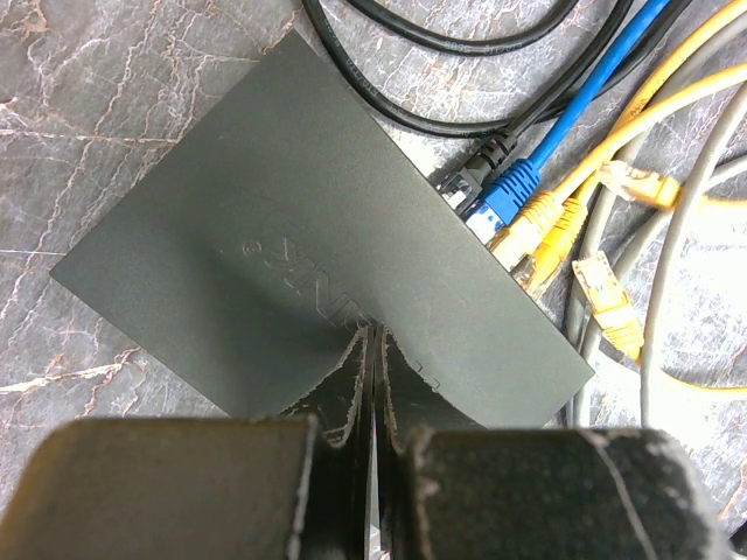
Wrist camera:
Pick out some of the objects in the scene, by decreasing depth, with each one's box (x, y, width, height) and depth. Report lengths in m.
1. gray cable: [565, 14, 182, 412], 0.189 m
2. yellow ethernet cable: [595, 160, 152, 52], 0.173 m
3. yellow ethernet cable: [519, 197, 69, 102], 0.173 m
4. yellow ethernet cable: [573, 251, 174, 150], 0.168 m
5. gray cable: [641, 84, 106, 343], 0.166 m
6. yellow ethernet cable: [486, 191, 78, 80], 0.165 m
7. blue ethernet cable: [466, 0, 203, 243], 0.161 m
8. black ethernet cable: [438, 0, 253, 214], 0.158 m
9. black ethernet cable: [347, 0, 232, 57], 0.156 m

